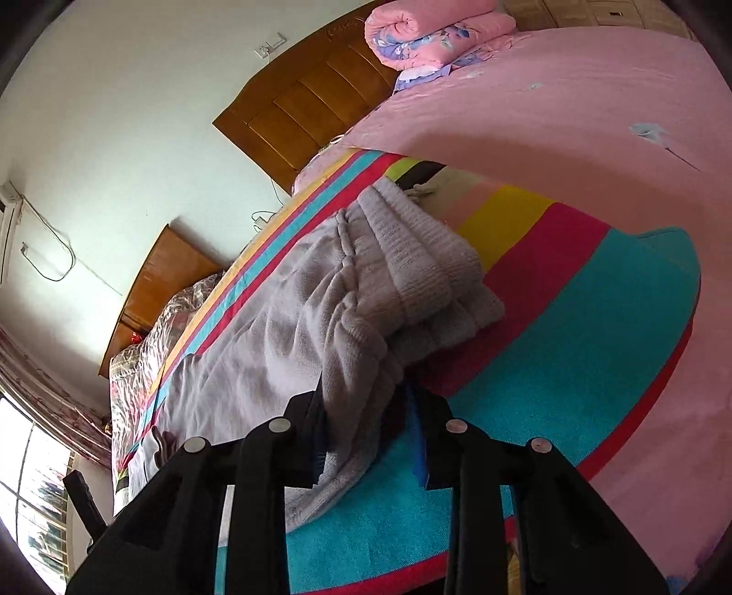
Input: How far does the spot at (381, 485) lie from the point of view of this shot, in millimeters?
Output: About 122 mm.
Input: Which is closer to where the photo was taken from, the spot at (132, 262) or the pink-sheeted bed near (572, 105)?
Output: That would be the pink-sheeted bed near (572, 105).
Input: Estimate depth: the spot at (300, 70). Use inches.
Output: About 42.2 in.
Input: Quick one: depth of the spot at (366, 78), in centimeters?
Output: The camera is 114.6 cm from the spot at (366, 78).
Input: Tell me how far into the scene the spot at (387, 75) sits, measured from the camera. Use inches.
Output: 45.4 in.
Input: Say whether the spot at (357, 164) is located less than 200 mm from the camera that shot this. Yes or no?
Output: No
